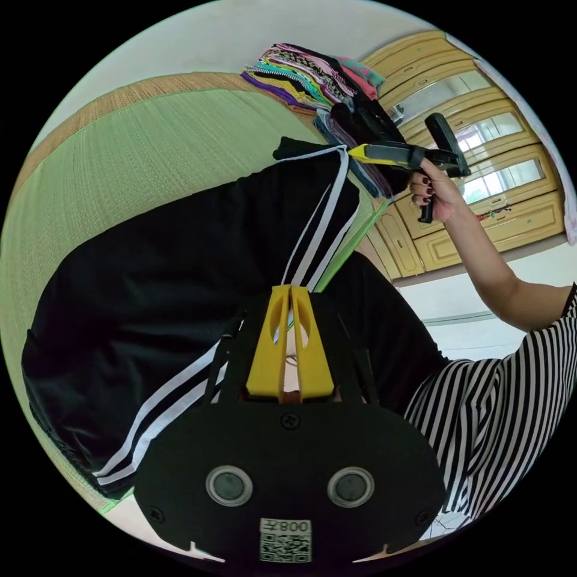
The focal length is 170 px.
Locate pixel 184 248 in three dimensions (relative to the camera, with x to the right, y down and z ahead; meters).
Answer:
(-0.165, -0.070, 0.228)

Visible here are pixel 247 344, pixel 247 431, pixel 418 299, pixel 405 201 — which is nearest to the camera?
pixel 247 431

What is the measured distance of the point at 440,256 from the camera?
4.394 ft

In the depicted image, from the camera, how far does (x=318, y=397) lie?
62 mm

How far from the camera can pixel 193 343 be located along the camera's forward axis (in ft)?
0.726

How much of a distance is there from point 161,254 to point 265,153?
0.375m

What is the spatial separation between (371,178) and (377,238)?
123.2cm

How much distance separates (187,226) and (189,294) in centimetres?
11.1

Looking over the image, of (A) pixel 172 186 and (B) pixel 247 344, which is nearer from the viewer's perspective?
(B) pixel 247 344

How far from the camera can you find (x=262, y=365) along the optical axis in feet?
0.235

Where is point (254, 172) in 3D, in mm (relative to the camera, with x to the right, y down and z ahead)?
(-84, -285, 333)

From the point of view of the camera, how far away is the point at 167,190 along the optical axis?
0.227 metres

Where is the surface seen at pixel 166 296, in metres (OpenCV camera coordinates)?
(-0.179, 0.004, 0.207)

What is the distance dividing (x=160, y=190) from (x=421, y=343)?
2.164 feet

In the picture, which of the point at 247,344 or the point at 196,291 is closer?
the point at 247,344

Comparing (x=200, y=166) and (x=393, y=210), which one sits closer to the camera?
(x=200, y=166)

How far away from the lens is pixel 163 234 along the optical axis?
214mm

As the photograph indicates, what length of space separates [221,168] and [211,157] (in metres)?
0.041

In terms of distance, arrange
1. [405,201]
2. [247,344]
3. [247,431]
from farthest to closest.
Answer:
[405,201], [247,344], [247,431]

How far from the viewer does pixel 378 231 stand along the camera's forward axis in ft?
5.237

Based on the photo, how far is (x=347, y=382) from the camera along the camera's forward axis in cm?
6.4

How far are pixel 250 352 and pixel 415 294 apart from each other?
229.6 cm

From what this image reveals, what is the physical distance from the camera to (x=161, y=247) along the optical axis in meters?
0.210
